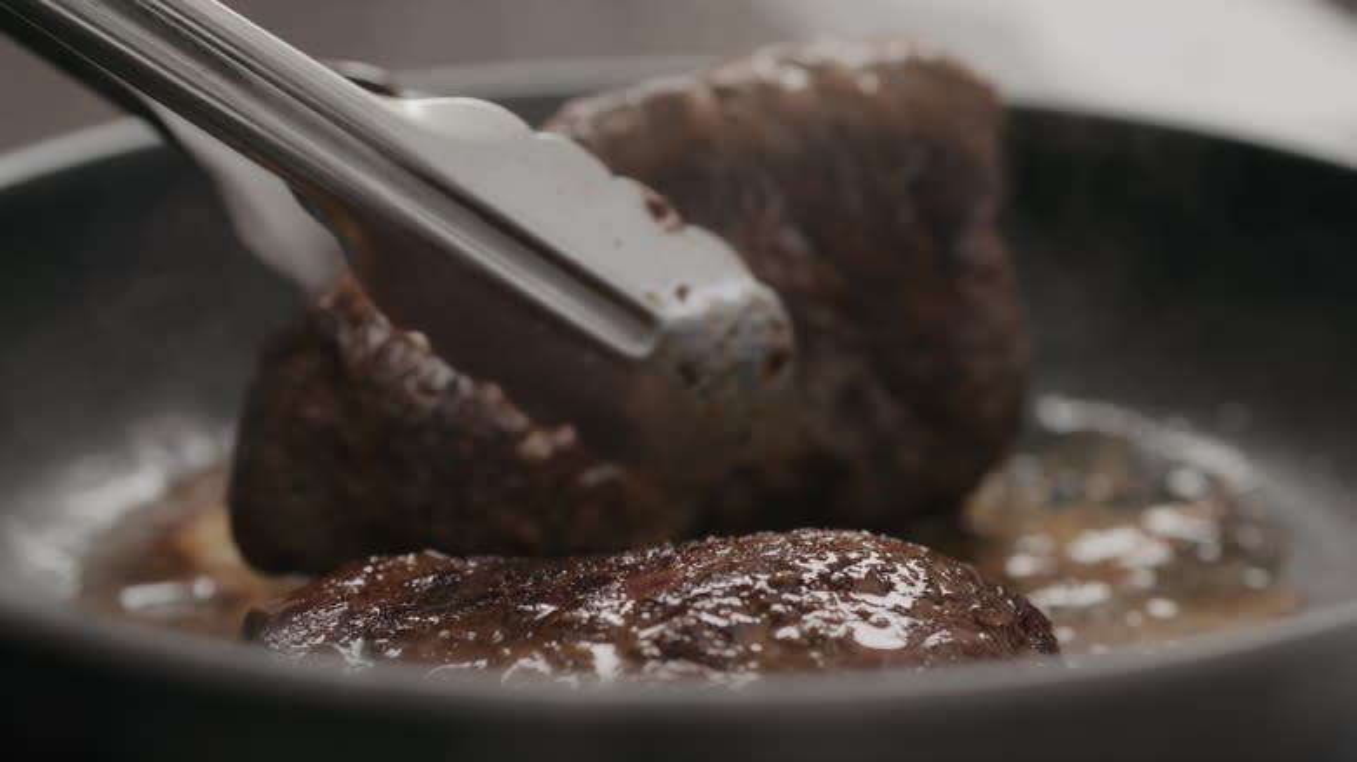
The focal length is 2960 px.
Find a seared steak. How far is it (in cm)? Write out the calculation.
Position in the image: (663, 613)
Endpoints: (246, 620), (1039, 613)
Size in the image = √((1039 - 246)² + (620 - 613)²) = 793 px
Physical size ≈ 11.0 cm
Distance from the camera = focal length × physical size / size in the image = 2960 × 11.0 / 793 = 41.1 cm
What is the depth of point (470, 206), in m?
0.464
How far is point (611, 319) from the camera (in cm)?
48.4
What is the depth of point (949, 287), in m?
0.555
